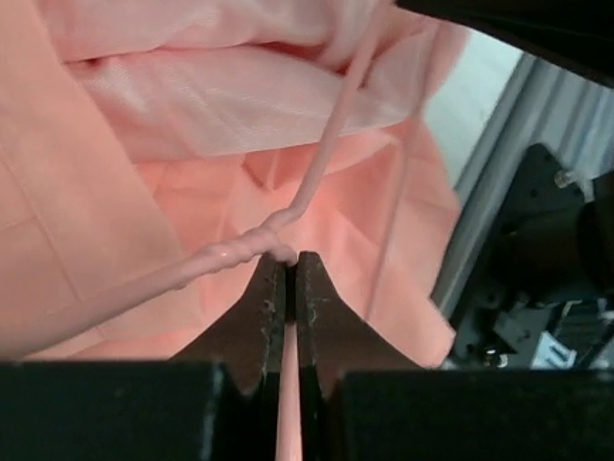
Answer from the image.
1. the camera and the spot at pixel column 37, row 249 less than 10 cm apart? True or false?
false
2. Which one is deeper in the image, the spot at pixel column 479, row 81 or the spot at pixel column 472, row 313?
spot at pixel column 479, row 81
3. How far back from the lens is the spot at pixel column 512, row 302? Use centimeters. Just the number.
37.9
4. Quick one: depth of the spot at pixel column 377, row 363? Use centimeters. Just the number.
7.9
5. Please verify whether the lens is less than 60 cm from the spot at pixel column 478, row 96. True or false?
true
